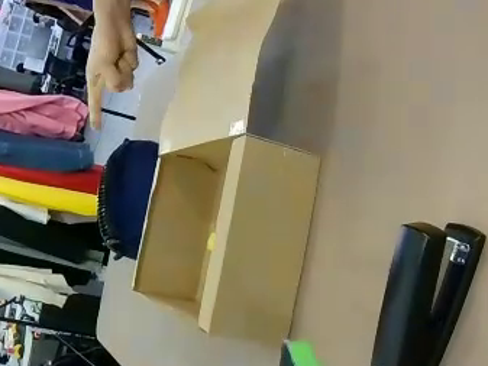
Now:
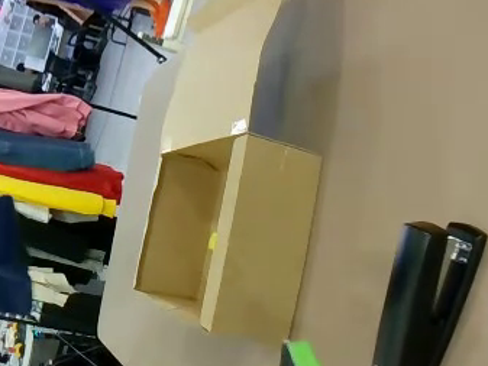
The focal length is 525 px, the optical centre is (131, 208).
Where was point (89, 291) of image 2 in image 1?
[88, 292]
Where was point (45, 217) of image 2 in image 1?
[44, 218]
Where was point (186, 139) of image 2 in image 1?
[184, 140]
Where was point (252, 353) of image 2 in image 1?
[251, 354]
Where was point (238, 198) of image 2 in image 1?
[236, 199]
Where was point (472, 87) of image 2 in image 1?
[470, 88]
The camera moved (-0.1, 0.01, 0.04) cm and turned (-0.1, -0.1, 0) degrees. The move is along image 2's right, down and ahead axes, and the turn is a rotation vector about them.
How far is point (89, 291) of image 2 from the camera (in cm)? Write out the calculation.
In image 1: (88, 292)
Lens distortion: small
Corrected for the turn = (88, 292) rotated by (0.1, 0.1, 0) degrees = (89, 291)
Parallax in x = 89 - 89 = 0 px, too small to triangulate
Depth ≈ 220.6 cm
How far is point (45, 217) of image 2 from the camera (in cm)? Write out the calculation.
In image 1: (44, 218)
Lens distortion: small
Corrected for the turn = (44, 218) rotated by (0.1, 0.1, 0) degrees = (45, 217)
Parallax in x = 45 - 45 = 0 px, too small to triangulate
Depth ≈ 204.3 cm
